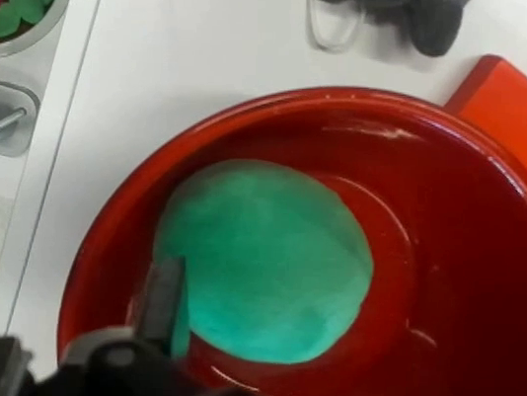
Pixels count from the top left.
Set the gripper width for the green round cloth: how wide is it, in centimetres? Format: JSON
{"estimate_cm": 6.5}
